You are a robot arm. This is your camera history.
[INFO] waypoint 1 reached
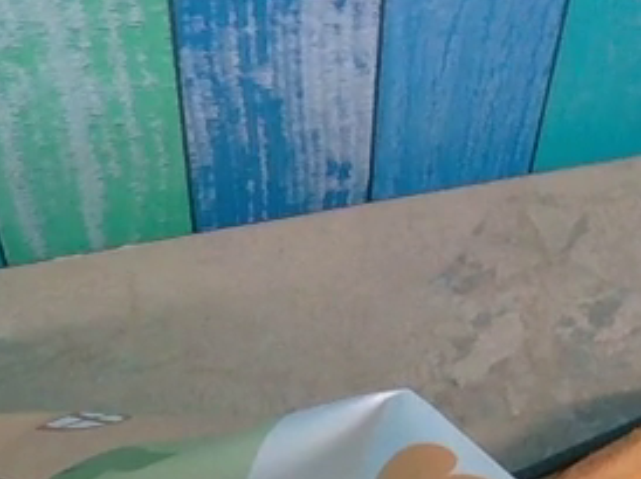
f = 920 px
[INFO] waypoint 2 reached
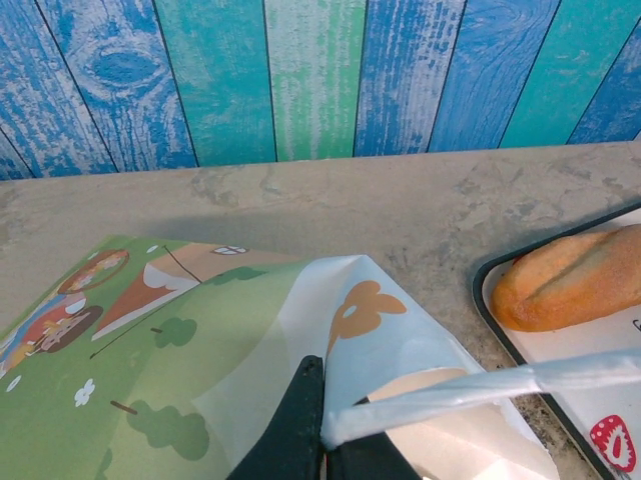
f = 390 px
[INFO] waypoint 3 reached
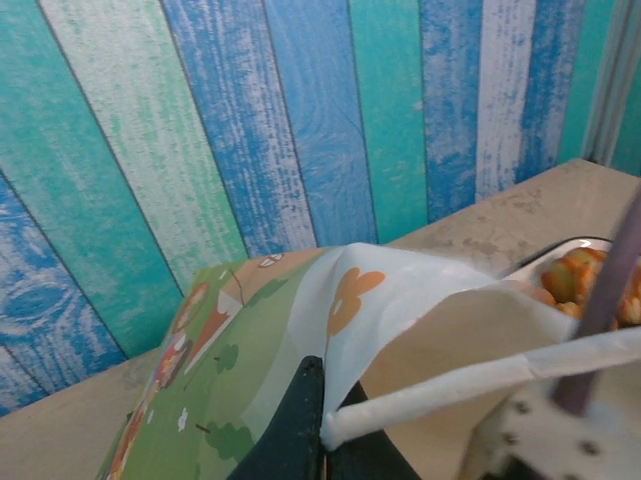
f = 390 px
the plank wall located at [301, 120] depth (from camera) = 46.2 centimetres
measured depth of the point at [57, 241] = 40.5 centimetres
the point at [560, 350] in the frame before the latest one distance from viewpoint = 31.7 centimetres
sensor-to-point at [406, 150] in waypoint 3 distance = 54.6 centimetres
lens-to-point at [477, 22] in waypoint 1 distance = 44.7 centimetres
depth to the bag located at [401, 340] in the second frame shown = 9.0 centimetres
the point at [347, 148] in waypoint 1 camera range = 47.2 centimetres
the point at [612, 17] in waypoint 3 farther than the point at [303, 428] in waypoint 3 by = 53.4 centimetres
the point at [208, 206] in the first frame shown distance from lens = 46.9 centimetres
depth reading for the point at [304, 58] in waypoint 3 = 43.2 centimetres
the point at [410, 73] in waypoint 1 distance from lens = 45.5 centimetres
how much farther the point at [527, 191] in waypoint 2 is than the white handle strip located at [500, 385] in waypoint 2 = 36.3 centimetres
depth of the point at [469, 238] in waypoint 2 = 39.3 centimetres
